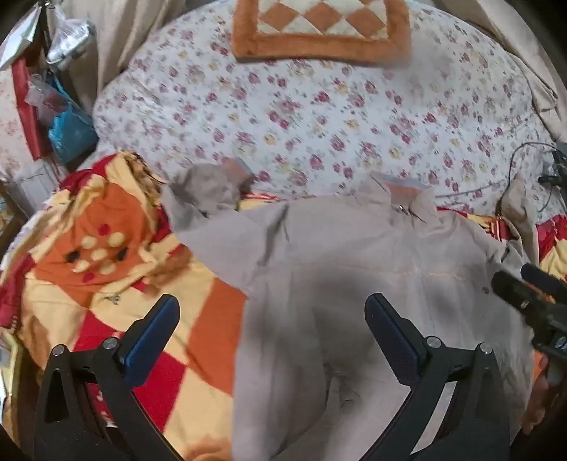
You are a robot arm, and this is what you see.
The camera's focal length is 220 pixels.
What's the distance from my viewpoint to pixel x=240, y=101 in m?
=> 0.427
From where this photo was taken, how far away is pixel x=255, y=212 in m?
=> 0.364
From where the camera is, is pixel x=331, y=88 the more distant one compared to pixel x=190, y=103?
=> No
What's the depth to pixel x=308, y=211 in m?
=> 0.392
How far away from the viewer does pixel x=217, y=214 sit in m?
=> 0.394
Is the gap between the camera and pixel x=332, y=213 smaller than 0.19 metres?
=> No
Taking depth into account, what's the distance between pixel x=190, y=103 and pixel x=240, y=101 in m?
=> 0.141
